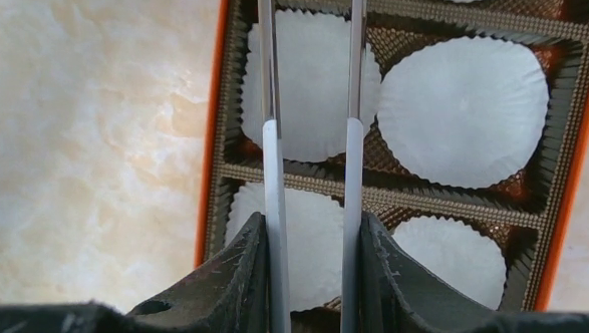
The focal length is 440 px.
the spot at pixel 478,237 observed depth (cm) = 26.6
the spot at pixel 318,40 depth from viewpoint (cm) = 27.4
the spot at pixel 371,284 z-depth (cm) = 8.6
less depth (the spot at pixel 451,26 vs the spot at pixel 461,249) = spot at pixel 451,26
